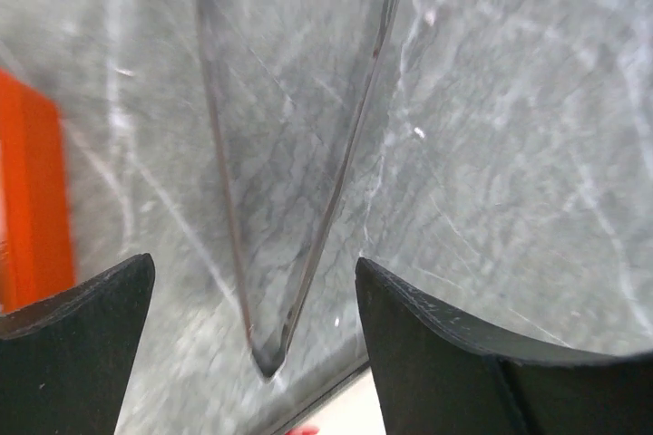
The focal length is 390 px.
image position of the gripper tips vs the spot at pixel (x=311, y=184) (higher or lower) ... Lower.
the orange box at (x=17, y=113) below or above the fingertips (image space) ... Above.
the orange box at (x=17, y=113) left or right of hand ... Left.
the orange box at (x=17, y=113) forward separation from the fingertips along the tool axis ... 3.3 in.
